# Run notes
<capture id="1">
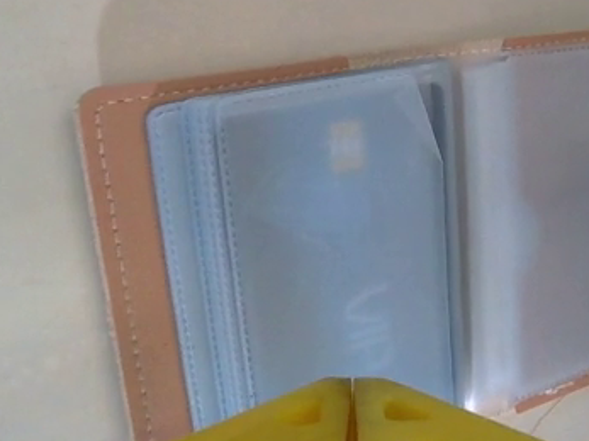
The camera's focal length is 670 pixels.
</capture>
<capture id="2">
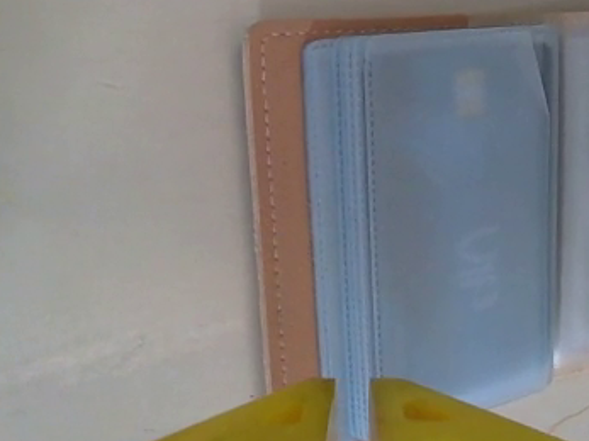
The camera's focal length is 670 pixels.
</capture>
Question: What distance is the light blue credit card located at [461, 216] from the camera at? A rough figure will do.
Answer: 6 in.

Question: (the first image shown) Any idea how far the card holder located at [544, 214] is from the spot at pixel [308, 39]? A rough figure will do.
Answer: 3 in.

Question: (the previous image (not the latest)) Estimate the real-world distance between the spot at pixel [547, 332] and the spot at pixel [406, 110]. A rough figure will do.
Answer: 3 in.

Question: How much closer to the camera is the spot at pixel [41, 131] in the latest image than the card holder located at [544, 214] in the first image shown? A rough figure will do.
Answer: 2 in.

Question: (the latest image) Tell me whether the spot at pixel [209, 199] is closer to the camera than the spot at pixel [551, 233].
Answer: Yes.

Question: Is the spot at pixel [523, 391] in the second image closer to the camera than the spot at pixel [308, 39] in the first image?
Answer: No.

